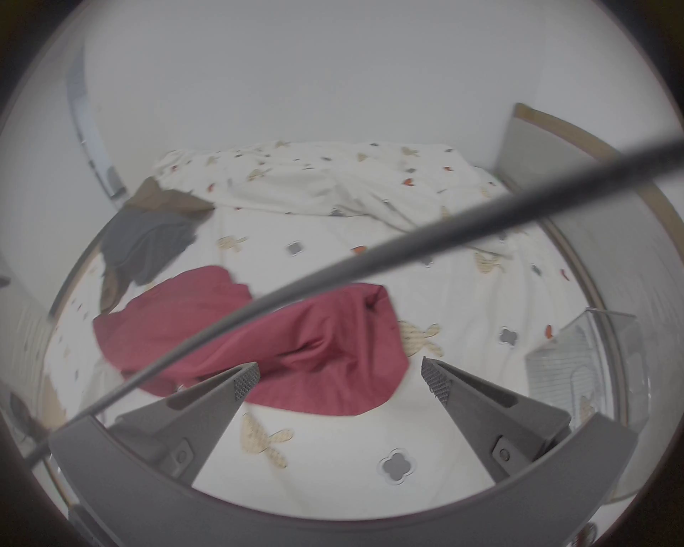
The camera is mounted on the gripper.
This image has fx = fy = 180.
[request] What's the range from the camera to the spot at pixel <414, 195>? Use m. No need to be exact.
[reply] I'd say 0.42 m.
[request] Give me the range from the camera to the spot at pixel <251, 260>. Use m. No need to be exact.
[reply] The depth is 0.39 m.
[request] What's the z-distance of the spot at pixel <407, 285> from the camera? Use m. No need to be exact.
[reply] Around 0.33 m.
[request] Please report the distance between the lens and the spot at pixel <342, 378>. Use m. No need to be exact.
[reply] Around 0.22 m.
